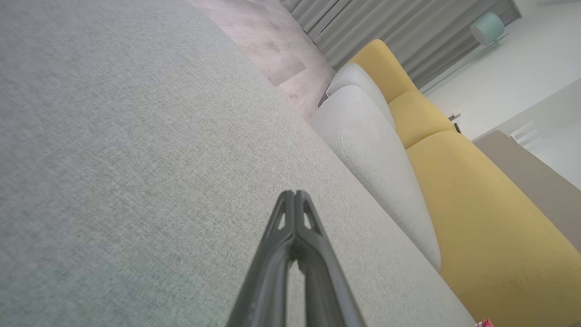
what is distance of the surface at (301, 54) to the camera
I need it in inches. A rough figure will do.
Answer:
Roughly 97 in.
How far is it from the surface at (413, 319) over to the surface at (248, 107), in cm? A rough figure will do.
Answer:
Roughly 32 cm.
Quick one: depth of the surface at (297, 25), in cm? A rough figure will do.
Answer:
Roughly 316 cm.
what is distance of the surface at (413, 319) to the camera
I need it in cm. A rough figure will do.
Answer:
Roughly 27 cm.
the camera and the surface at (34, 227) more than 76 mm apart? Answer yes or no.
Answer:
Yes.
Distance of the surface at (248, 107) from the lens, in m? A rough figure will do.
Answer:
Roughly 0.28 m.
